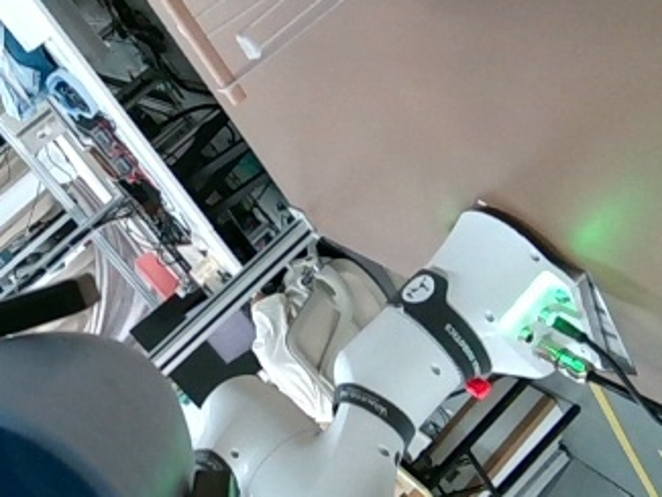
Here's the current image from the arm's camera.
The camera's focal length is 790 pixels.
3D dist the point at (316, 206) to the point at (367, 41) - 63.5 centimeters
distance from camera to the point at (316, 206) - 145.7 centimeters
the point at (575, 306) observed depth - 84.0 centimeters
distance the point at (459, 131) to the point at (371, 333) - 23.0 centimeters
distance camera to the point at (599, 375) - 89.8 centimeters
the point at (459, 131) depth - 83.2 centimeters
